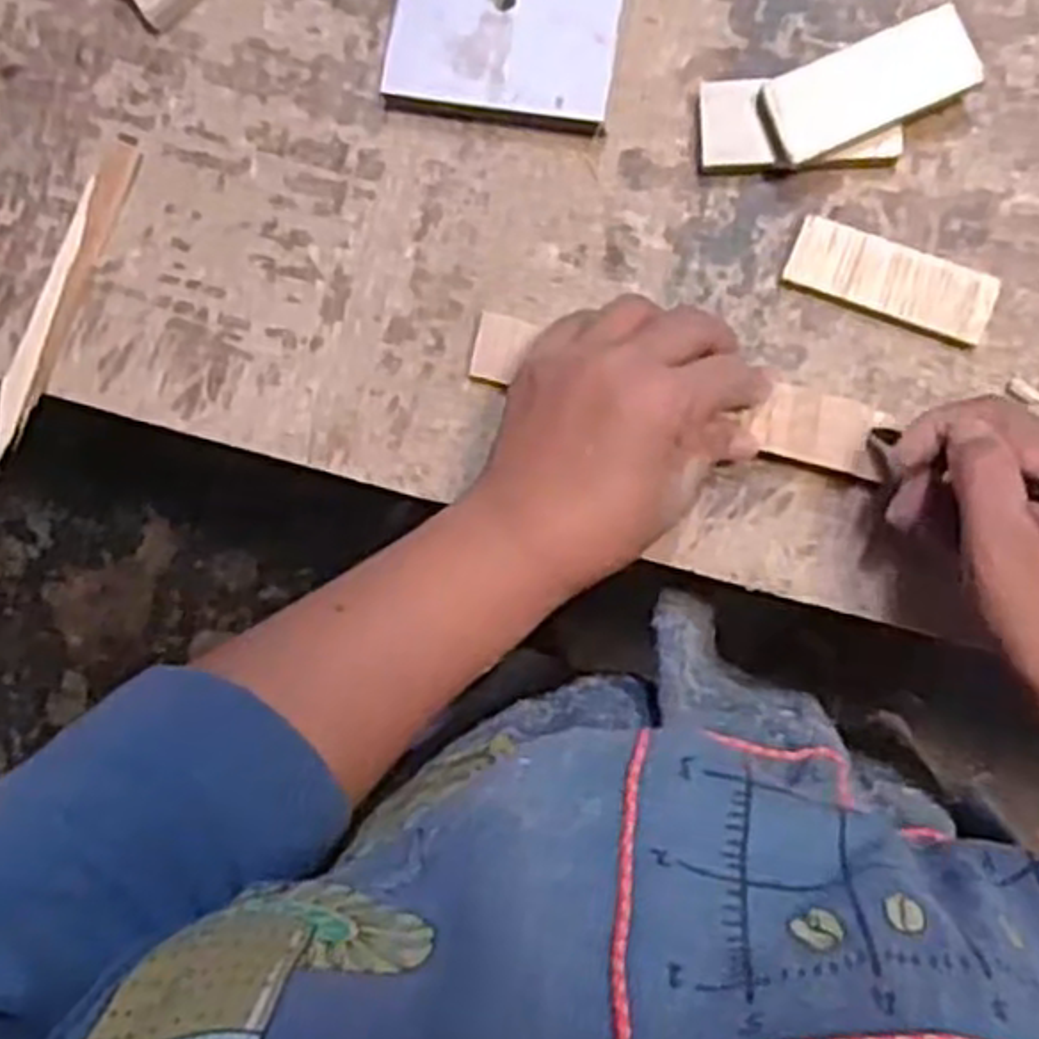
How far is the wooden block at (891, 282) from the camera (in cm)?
48.3
